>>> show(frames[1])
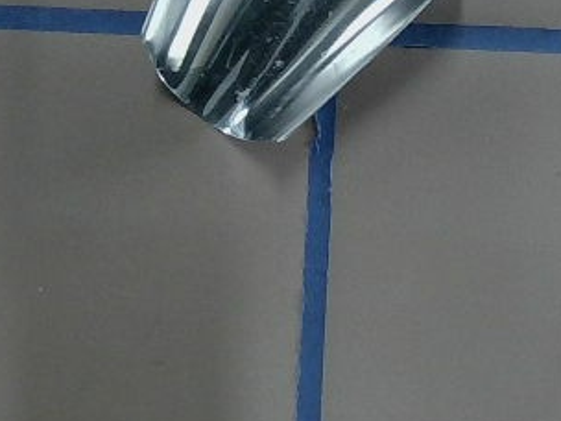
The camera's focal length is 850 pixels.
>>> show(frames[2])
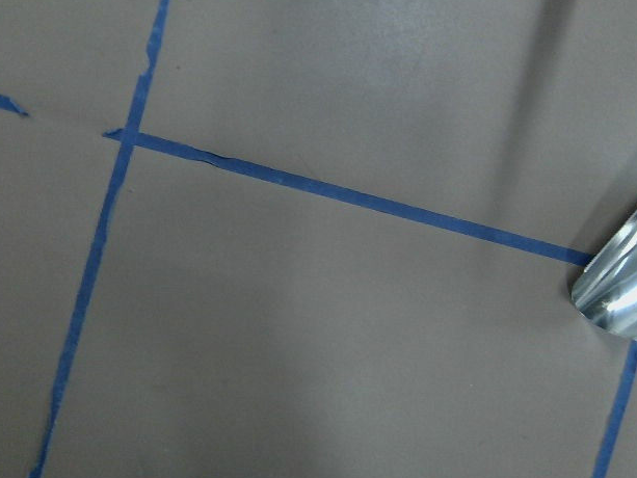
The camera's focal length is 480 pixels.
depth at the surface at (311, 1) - 13.7 inches.
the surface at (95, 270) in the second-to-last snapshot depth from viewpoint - 14.1 inches.
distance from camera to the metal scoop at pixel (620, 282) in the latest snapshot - 13.5 inches.
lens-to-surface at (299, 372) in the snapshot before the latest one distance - 14.0 inches.
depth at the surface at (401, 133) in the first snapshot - 13.6 inches.
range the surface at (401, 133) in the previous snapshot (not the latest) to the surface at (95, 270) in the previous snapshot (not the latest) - 5.4 inches.
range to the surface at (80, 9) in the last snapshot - 13.5 inches.
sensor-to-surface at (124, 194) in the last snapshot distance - 13.7 inches.
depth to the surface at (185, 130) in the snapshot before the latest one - 13.9 inches.
